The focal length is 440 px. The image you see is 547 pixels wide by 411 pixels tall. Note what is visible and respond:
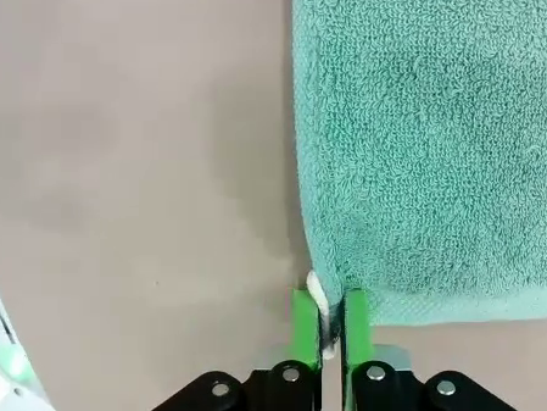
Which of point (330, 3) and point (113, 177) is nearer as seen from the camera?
point (330, 3)

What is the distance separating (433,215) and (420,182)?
1.3 cm

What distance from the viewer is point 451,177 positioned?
5.22 inches

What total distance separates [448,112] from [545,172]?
42 millimetres

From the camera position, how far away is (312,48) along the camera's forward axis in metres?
0.122

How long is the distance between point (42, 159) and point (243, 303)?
3.55 inches

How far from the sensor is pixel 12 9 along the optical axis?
0.403 feet

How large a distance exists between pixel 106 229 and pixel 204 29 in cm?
7.8

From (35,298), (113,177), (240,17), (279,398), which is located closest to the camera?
(279,398)

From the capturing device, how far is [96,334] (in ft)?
0.568

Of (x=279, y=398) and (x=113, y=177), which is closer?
(x=279, y=398)

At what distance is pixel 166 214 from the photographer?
0.147 m

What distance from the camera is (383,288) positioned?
150 millimetres

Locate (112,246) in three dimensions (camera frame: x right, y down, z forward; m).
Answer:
(-0.059, 0.015, 0.155)

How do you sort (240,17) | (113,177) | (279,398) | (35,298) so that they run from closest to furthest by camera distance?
(279,398) < (240,17) < (113,177) < (35,298)

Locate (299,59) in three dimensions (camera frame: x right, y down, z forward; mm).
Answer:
(7, -42, 123)

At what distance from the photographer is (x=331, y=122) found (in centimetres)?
12.9

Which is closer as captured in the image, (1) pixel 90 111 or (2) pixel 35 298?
(1) pixel 90 111

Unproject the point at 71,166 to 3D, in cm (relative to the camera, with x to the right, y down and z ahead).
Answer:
(-7.1, -1.4, 14.4)

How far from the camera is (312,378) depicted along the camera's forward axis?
0.337 feet

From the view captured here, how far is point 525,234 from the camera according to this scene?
138mm

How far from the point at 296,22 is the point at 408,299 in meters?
0.101

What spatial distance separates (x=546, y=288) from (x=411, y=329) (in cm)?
5.6
